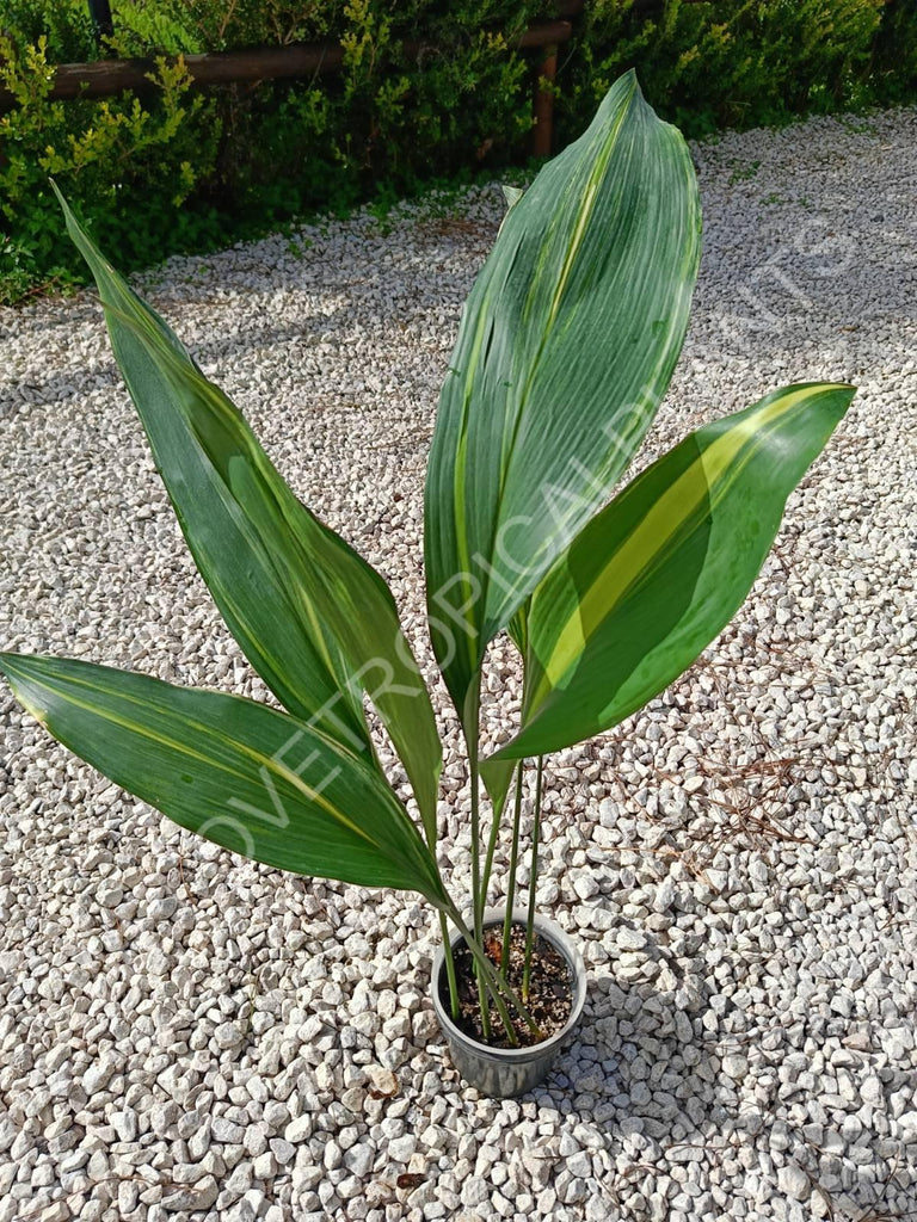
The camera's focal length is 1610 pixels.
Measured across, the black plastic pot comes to twelve centimetres.
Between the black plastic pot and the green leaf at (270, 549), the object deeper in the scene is the black plastic pot.
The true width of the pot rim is thirteen centimetres.
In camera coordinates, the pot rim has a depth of one hundred forty-four centimetres.
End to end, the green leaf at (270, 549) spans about forty-nine centimetres.
